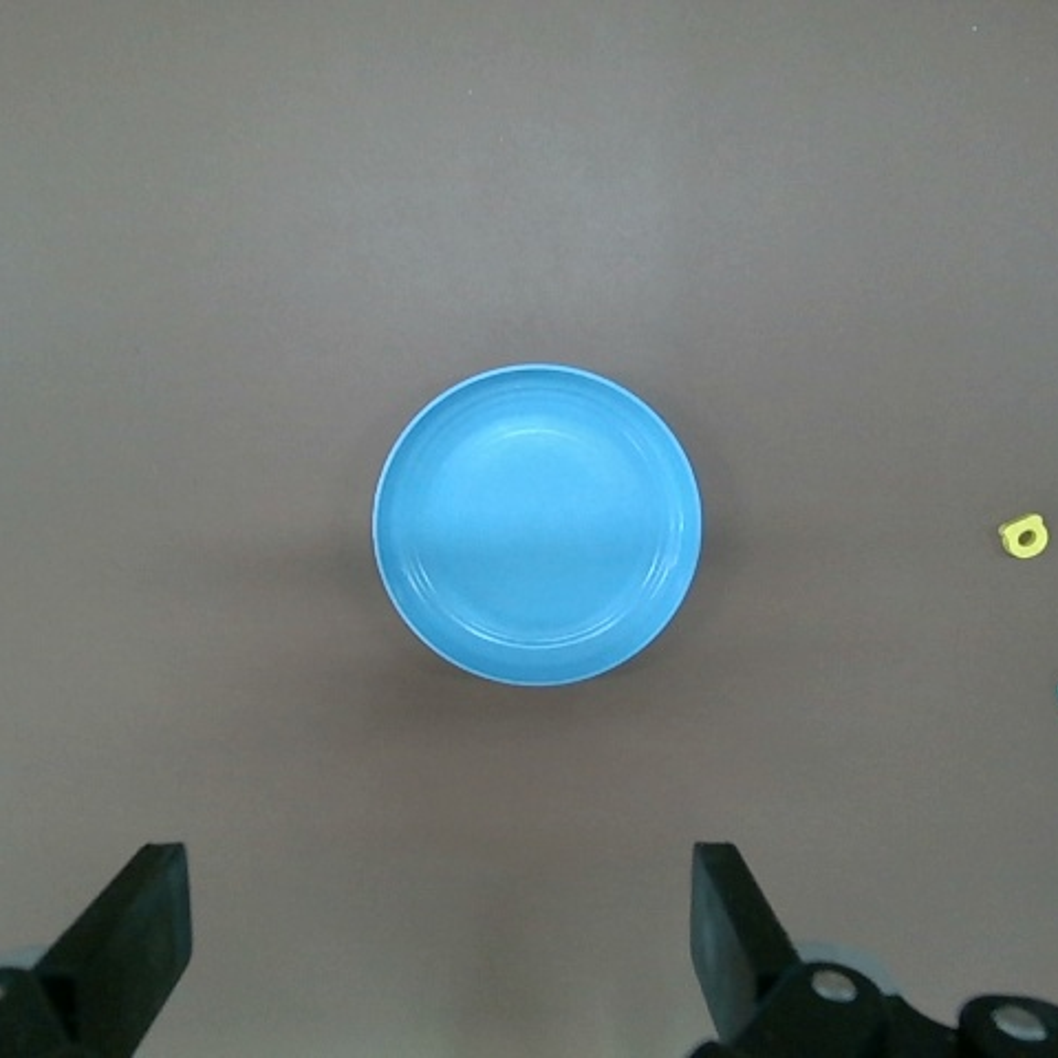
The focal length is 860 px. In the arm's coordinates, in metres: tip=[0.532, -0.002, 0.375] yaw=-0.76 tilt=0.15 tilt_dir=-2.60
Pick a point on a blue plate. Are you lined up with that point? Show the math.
Blue plate: at (536, 516)
Where the gripper would land: (503, 499)
Gap right in the picture ~ 0.020 m
Gap up in the picture ~ -0.011 m
Picture right, in the arm's axes = (cos(yaw), sin(yaw)) = (cos(-0.76), sin(-0.76)) = (0.725, -0.689)
Picture up, in the arm's axes = (-sin(yaw), cos(yaw)) = (0.689, 0.725)
Move = gap right * picture right + gap up * picture up = 0.020 * (0.725, -0.689) + (-0.011) * (0.689, 0.725) = (0.007, -0.022) m
New position = tip + move = (0.532, -0.002) + (0.007, -0.022) = (0.539, -0.024) m
Distance to move = sqrt(0.007**2 + (-0.022)**2) = 0.023 m
Lined up (within 0.02 m)? 0.023 >= 0.02, so no
